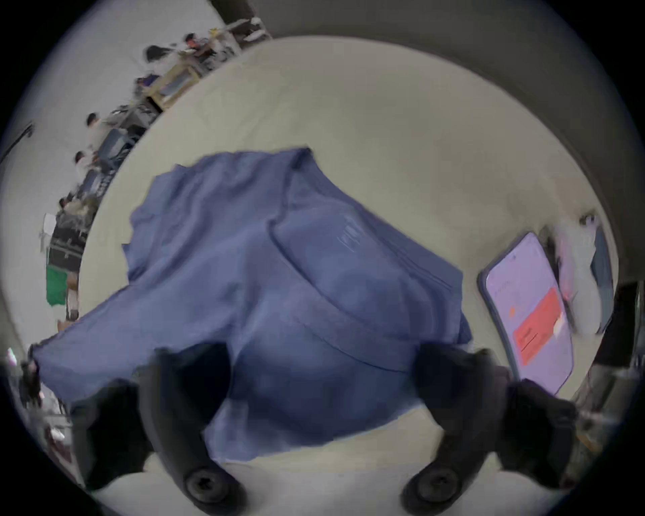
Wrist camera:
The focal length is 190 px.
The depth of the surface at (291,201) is 161mm.
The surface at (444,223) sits 127mm from the camera.
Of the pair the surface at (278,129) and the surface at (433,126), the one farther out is the surface at (278,129).
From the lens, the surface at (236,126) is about 234mm away.
